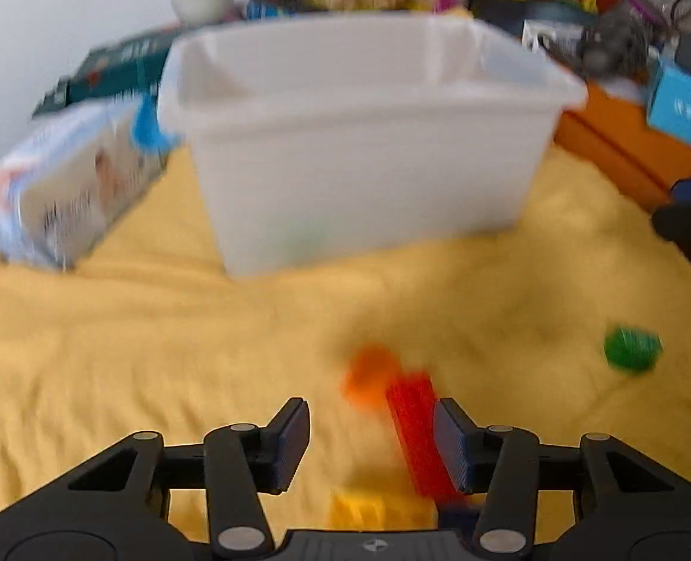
- what is distance of the yellow cloth at <134, 361> to the camera
- 10.1 inches.
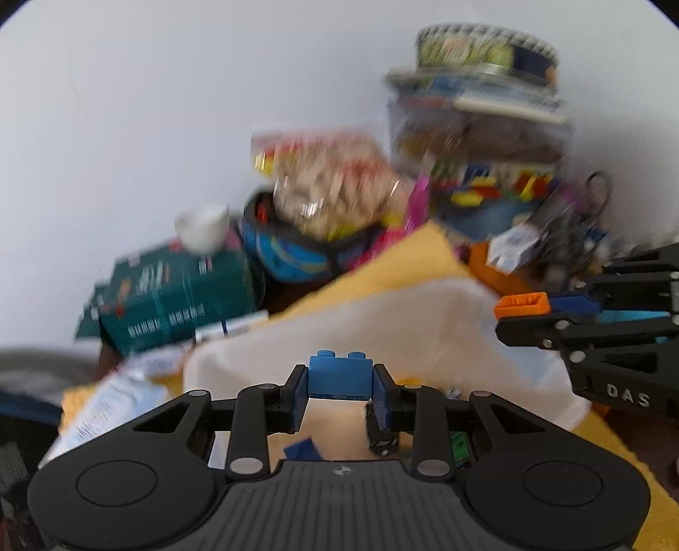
- what is distance of the dark teal box at <183, 305> to the camera
- 17.3 inches.
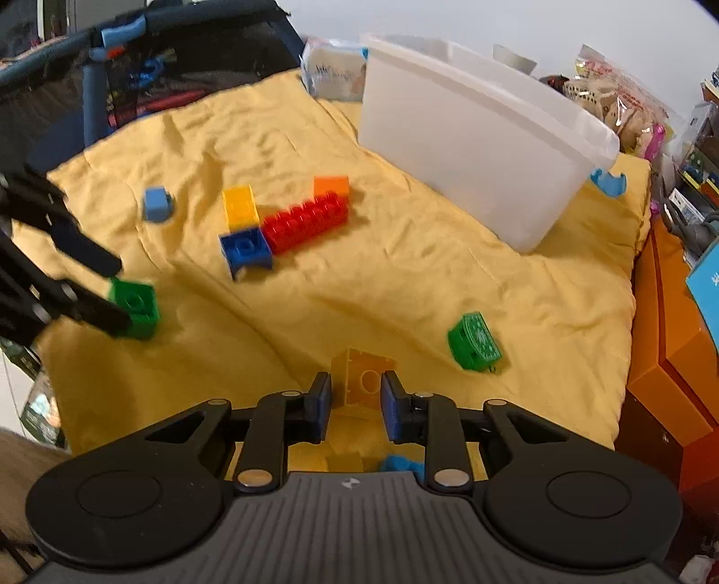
- what is distance of the yellow-orange brick at <363, 380> to the camera
- 5.3 inches.
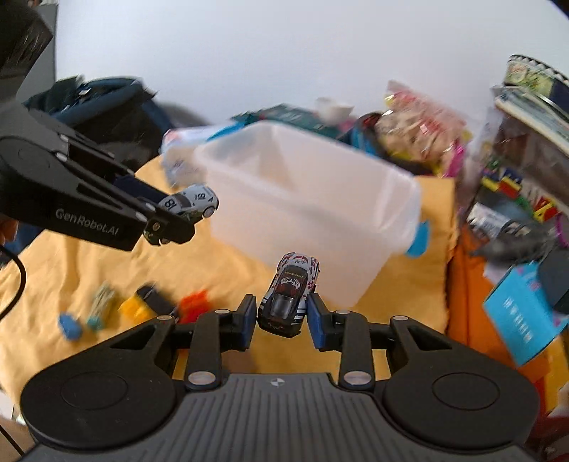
- what is distance of the yellow cloth at <71, 270> to the camera
- 11.4 inches.
